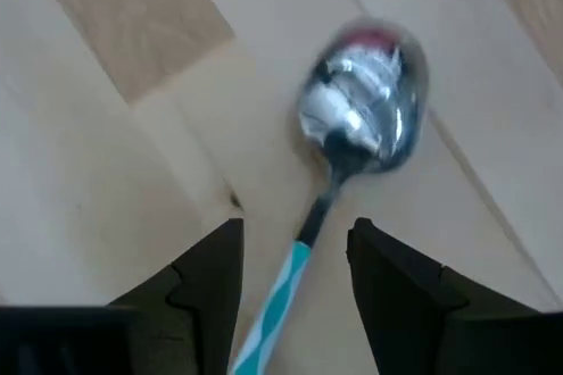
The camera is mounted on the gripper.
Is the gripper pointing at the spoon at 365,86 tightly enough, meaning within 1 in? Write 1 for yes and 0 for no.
0
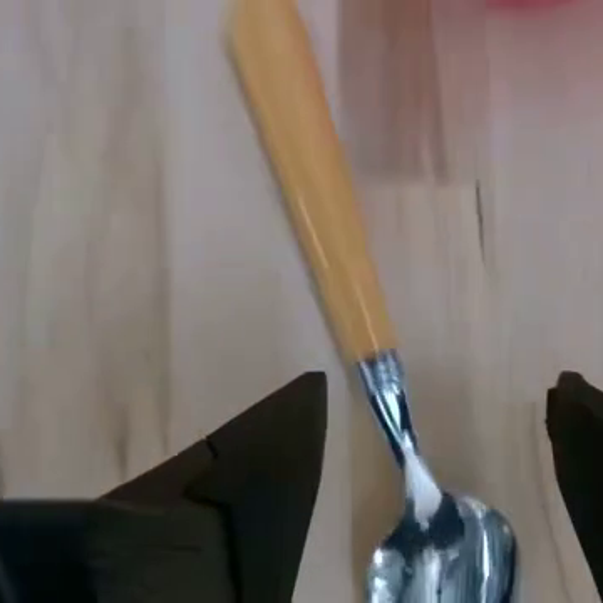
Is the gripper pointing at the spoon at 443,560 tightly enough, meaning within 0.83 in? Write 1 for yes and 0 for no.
0
